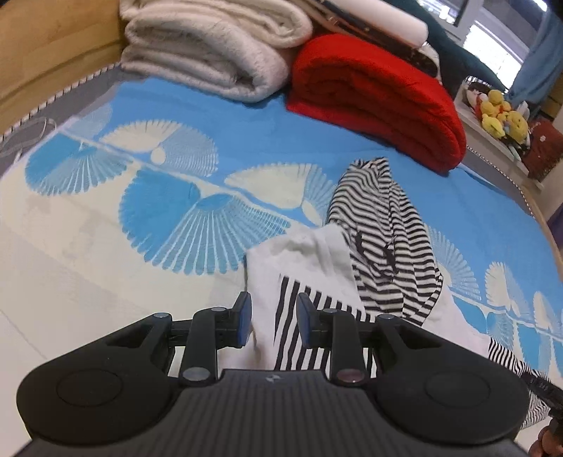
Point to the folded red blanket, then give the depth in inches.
<376, 98>, 22.5 inches
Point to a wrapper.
not in view
